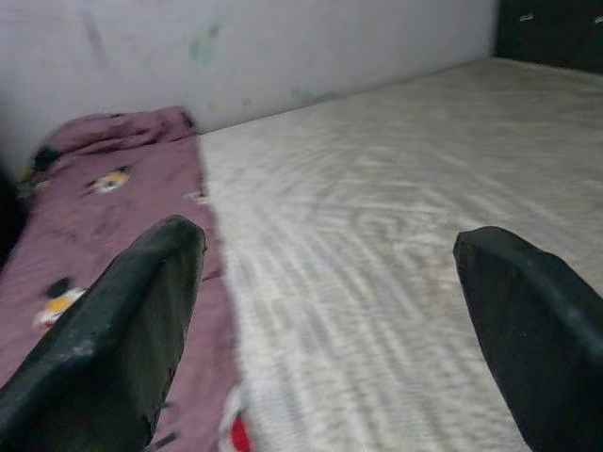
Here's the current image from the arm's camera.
The range from the camera to pixel column 78, row 183 is 106.2 centimetres.
Going straight from pixel column 257, row 305 to pixel column 107, row 120 covers 90.0 centimetres.
Looking at pixel column 107, row 120 and pixel column 317, row 278, what sits nearer the lens is pixel column 317, row 278.
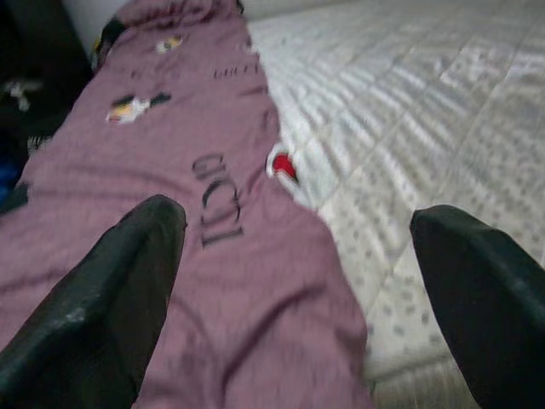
The range from the camera to pixel column 295, row 33 is 104.9 centimetres.
Going straight from pixel column 445, row 369 to pixel column 475, row 361 covers 19.5 centimetres.
Looking at pixel column 445, row 369 and pixel column 435, row 31, what sits nearer the lens is pixel column 445, row 369.
